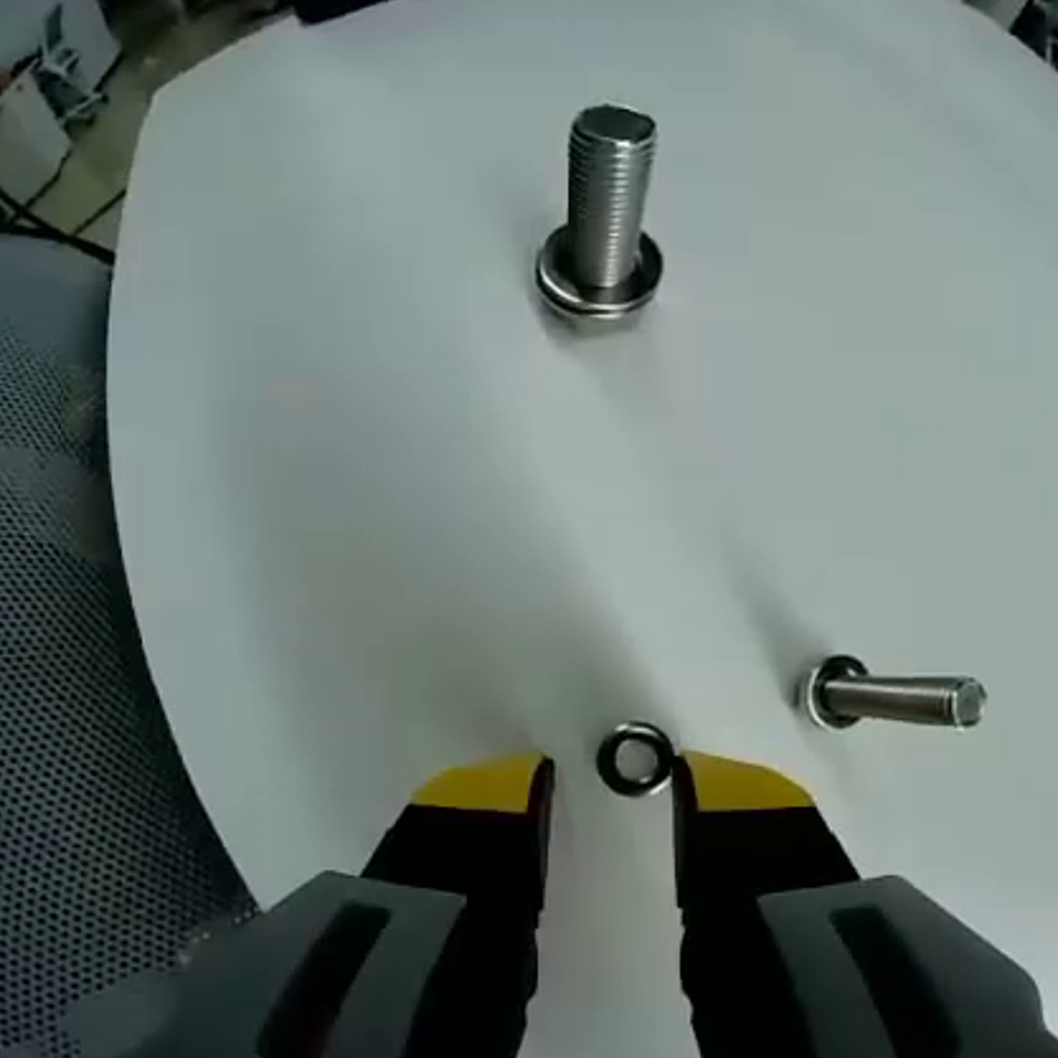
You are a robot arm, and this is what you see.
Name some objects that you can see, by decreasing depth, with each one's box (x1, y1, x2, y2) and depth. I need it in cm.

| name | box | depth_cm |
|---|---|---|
| small metal ring | [535, 226, 665, 332] | 14.0 |
| silver metal bolt | [535, 104, 662, 332] | 13.2 |
| small metal ring | [596, 721, 677, 797] | 12.4 |
| small metal ring | [797, 655, 868, 731] | 12.4 |
| silver metal bolt | [797, 655, 987, 728] | 11.5 |

